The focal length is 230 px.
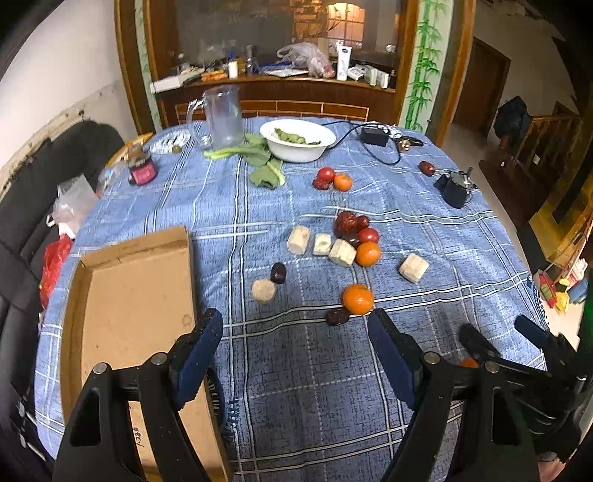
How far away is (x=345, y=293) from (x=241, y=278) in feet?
0.407

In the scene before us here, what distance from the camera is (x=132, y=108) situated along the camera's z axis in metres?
0.924

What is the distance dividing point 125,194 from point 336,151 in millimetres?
472

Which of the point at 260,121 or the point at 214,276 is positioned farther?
the point at 260,121

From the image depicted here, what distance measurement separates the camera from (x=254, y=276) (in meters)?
0.274

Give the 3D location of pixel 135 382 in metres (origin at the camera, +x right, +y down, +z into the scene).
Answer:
(-0.059, 0.048, 0.057)

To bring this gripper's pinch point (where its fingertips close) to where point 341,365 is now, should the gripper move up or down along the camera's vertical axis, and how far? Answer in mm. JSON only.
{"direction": "down", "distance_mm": 84}

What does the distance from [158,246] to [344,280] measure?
25.3 centimetres

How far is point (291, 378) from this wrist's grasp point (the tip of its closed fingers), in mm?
116

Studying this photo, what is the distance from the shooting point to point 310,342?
22.6cm

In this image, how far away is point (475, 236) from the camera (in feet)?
1.082

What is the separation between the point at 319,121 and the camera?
577 millimetres

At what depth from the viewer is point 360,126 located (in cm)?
56.3

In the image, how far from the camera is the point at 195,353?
0.081 metres

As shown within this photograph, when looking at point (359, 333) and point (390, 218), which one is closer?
point (359, 333)

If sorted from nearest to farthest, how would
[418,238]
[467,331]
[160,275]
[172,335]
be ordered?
[467,331] < [172,335] < [160,275] < [418,238]

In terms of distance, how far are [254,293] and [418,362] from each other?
199 mm

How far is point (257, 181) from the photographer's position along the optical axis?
0.382m

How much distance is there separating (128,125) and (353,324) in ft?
5.555

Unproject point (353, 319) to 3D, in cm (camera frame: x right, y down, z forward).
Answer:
(6.4, 7.9, 24.3)

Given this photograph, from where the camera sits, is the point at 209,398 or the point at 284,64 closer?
the point at 209,398

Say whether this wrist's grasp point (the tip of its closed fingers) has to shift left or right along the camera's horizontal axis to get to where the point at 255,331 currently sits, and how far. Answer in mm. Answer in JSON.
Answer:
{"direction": "left", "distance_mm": 43}

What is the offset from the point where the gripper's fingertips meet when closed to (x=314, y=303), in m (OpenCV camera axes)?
(0.021, 0.026, 0.123)

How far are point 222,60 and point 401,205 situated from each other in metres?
1.186

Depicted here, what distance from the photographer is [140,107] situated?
3.165ft

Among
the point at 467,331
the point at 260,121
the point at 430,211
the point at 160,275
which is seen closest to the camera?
the point at 467,331

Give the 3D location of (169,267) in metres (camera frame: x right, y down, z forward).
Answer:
(-0.172, 0.023, 0.275)
